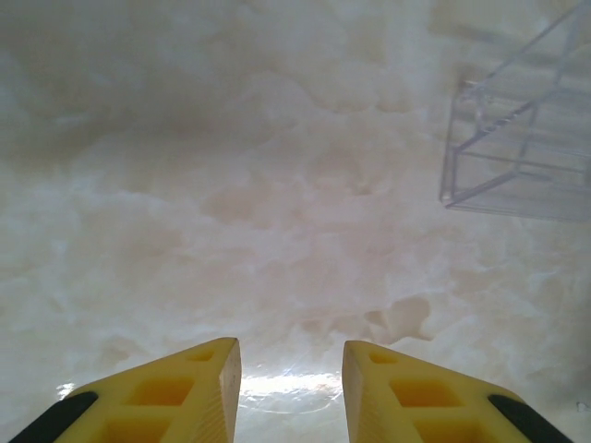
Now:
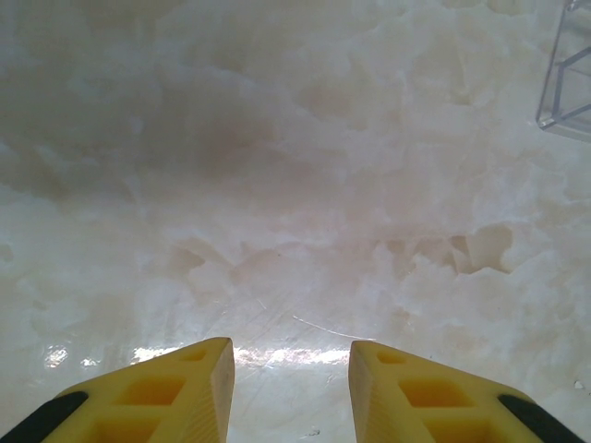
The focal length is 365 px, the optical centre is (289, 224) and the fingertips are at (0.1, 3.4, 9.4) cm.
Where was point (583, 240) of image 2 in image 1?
[504, 302]
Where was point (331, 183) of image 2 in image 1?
[242, 277]
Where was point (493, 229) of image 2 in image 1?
[409, 301]
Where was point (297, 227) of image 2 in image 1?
[213, 319]
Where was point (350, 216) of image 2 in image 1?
[263, 304]
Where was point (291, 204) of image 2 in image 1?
[205, 299]
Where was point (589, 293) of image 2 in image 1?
[519, 351]
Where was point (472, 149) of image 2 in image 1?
[378, 232]
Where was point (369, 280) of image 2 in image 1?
[287, 359]
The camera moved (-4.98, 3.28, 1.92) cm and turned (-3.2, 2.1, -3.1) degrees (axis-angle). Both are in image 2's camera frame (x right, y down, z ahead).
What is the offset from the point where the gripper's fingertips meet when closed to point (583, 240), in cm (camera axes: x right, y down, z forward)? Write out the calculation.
Same point in image 1: (504, 302)
Lens distortion: small
Corrected for the turn = (504, 302) rotated by (3.2, -2.1, 3.1) degrees = (480, 290)
Disparity in x = 480 - 583 = -103 px
Pixels from centre = 480 - 289 = 191 px
Depth = (focal length · move right - pixels from centre · move ahead) / disparity = (365 · (-4.98) - 191 · 1.92) / (-103) = (-1817.7 - 366.72) / (-103) = -2184.42 / (-103) = 21.2 cm
Right of the camera ≈ 17.3 cm
Down from the camera ≈ 0.9 cm
Offset = (right, down, depth) - fingertips = (17.3, 0.9, 21.2) - (0.1, 3.4, 9.4) = (17.2, -2.5, 11.8) cm
Between the fingers? no
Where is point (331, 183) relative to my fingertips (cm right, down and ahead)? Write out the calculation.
Same point in image 1: (242, 277)
Lens distortion: small
Corrected for the turn = (242, 277) rotated by (3.2, -2.1, 3.1) degrees = (226, 254)
Disparity in x = 226 - 331 = -105 px
Pixels from centre = 226 - 289 = -63 px
Depth = (focal length · move right - pixels from centre · move ahead) / disparity = (365 · (-4.98) - (-63) · 1.92) / (-105) = (-1817.7 - (-120.96)) / (-105) = -1696.74 / (-105) = 16.2 cm
Right of the camera = (x - centre x) · depth / focal length = (331 - 289) · 16.2 / 365 = 1.9 cm
Down from the camera = (y - centre y) · depth / focal length = (183 - 224) · 16.2 / 365 = -1.8 cm
Offset = (right, down, depth) - fingertips = (1.9, -1.8, 16.2) - (0.1, 3.4, 9.4) = (1.8, -5.2, 6.8) cm
Between the fingers? no
